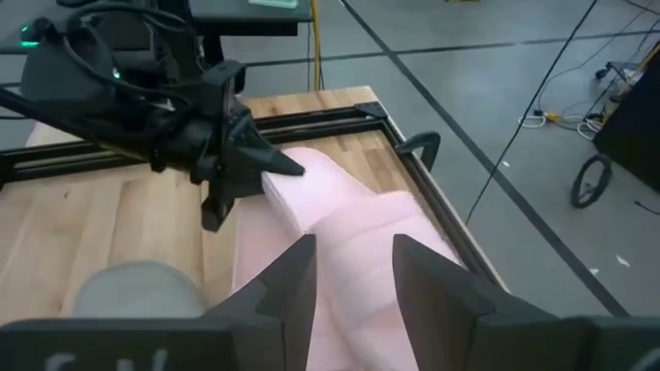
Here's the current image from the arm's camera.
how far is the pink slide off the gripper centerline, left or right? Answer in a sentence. It comes to 1.7 cm to the left.
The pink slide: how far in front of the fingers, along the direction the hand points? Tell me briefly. Still 17.8 cm.
